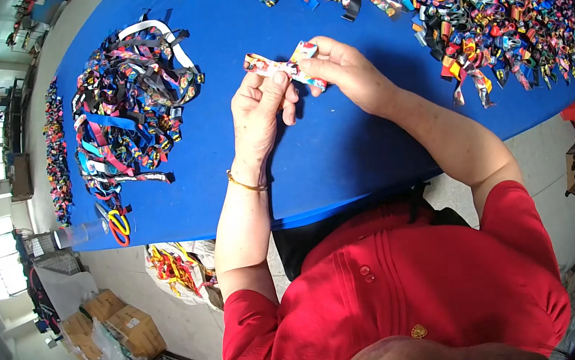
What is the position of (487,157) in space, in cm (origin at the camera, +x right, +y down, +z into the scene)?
(28.2, -2.4, 22.0)

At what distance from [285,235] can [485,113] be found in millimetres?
476

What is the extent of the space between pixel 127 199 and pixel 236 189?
0.390 m

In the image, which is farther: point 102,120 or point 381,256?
point 102,120

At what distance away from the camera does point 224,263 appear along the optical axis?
35.3 centimetres

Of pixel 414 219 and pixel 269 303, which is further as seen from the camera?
pixel 414 219

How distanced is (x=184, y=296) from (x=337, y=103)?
147.3 cm

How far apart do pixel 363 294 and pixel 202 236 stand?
34.6 centimetres

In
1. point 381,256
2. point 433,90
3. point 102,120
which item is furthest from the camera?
point 102,120

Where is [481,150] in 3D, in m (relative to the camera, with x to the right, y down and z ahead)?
(0.267, -0.034, 0.221)

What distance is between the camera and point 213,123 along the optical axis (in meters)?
0.389

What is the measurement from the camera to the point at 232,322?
0.871 feet

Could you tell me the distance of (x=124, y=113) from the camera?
0.373 metres

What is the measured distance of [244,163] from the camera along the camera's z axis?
30.4 centimetres

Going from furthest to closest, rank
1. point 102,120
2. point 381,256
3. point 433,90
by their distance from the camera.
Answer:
point 102,120
point 433,90
point 381,256

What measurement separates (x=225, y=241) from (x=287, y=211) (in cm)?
11.6

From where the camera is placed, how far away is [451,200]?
3.035ft

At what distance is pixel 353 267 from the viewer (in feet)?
0.871

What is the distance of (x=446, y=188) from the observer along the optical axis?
928 millimetres

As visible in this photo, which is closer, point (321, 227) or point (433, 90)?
point (433, 90)

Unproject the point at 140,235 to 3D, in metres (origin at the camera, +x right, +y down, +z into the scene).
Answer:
(-0.393, 0.159, 0.501)

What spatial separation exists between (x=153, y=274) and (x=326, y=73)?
1.512 m

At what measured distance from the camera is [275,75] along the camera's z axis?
25.9 centimetres
